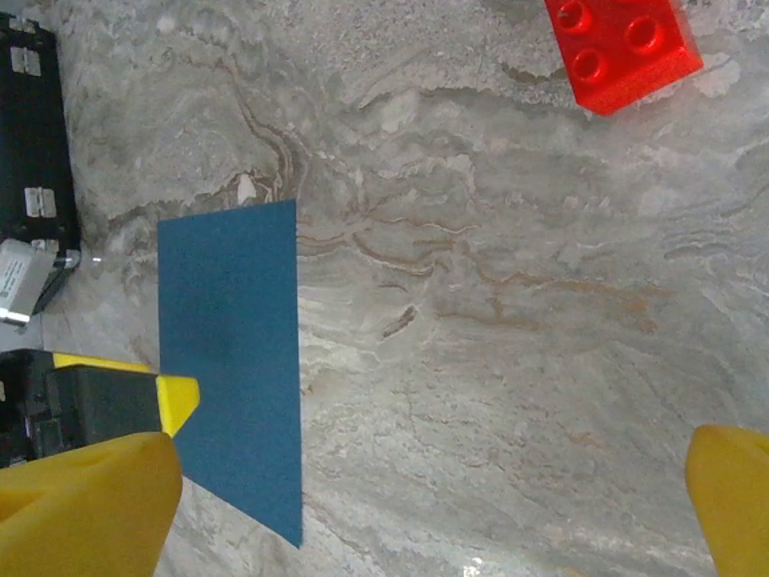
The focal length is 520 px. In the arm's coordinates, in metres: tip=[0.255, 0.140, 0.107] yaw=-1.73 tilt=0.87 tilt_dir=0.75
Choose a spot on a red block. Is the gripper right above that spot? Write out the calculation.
Red block: at (627, 43)
Going straight down, the gripper lands at: (636, 378)
Gap right in the picture ≈ 0.012 m
Gap up in the picture ≈ 0.094 m
Picture right, in the arm's axes = (cos(yaw), sin(yaw)) = (cos(-1.73), sin(-1.73)) = (-0.159, -0.987)
Picture up, in the arm's axes = (-sin(yaw), cos(yaw)) = (0.987, -0.159)
Move = gap right · picture right + gap up · picture up = 0.012 · (-0.159, -0.987) + 0.094 · (0.987, -0.159) = (0.091, -0.027) m
Goal = tip + move = (0.255, 0.140) + (0.091, -0.027) = (0.346, 0.113) m
Length of the move = √(0.091² + (-0.027)²) = 0.095 m
Lined up (within 0.02 m)? 0.095 ≥ 0.02, so no
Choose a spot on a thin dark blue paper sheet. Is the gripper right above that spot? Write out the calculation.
Thin dark blue paper sheet: at (229, 327)
Going straight down, the gripper lands at: (636, 378)
Gap right in the picture ≈ -0.255 m
Gap up in the picture ≈ 0.007 m
Picture right, in the arm's axes = (cos(yaw), sin(yaw)) = (cos(-1.73), sin(-1.73)) = (-0.159, -0.987)
Picture up, in the arm's axes = (-sin(yaw), cos(yaw)) = (0.987, -0.159)
Move = gap right · picture right + gap up · picture up = -0.255 · (-0.159, -0.987) + 0.007 · (0.987, -0.159) = (0.047, 0.251) m
Goal = tip + move = (0.255, 0.140) + (0.047, 0.251) = (0.302, 0.391) m
Length of the move = √(0.047² + 0.251²) = 0.255 m
Lined up (within 0.02 m)? 0.255 ≥ 0.02, so no
